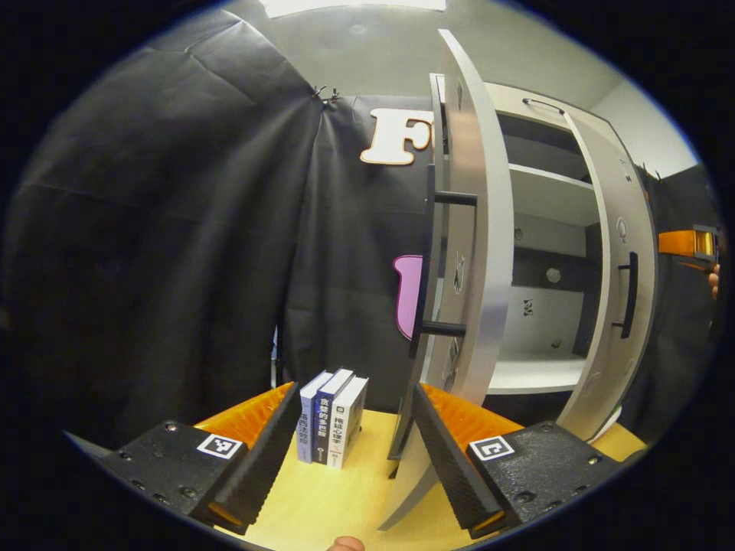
further back: the books at [322, 421] or the cabinet at [545, 260] = cabinet
the surface at [386, 100] z-depth (cm) = 71
closer to camera (the surface at [378, 317] vs the surface at [522, 134]) = surface at [522, 134]
